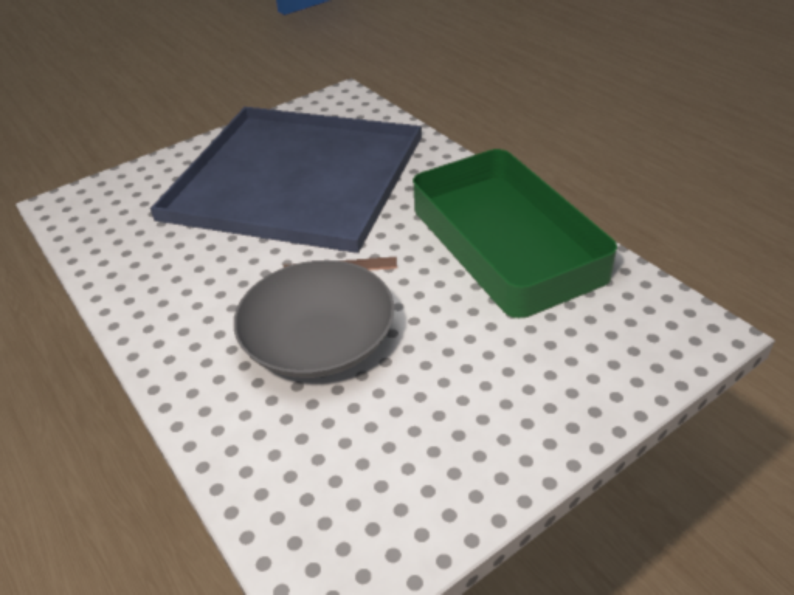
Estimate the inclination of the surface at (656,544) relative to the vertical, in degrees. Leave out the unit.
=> 90
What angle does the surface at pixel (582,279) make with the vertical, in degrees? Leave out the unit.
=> 0
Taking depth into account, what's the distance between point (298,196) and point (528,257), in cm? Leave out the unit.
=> 30.5
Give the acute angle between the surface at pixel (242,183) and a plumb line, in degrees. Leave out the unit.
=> 90
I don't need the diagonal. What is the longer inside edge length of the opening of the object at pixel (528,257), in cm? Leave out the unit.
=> 23.2
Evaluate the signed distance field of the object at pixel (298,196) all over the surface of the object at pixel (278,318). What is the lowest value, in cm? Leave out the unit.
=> 6.4
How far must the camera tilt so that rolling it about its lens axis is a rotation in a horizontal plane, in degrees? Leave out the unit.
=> 47
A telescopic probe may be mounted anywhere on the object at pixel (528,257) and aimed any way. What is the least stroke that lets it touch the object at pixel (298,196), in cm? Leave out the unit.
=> 3.7
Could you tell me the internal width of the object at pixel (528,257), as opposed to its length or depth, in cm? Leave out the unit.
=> 12.9
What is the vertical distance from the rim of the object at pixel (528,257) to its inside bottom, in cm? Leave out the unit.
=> 4.2
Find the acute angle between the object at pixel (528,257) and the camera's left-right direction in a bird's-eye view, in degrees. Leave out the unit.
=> 64
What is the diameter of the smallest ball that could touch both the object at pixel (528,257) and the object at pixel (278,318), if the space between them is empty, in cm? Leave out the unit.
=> 10.4
